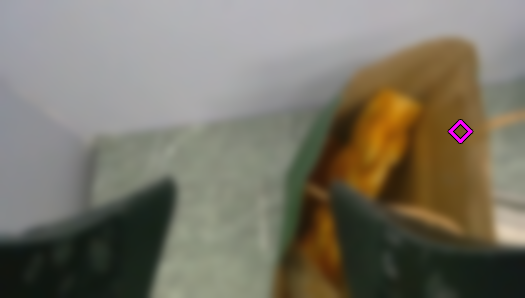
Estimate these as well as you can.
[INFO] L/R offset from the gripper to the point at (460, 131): Right by 13 cm.
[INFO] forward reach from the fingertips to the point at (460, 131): 4 cm.
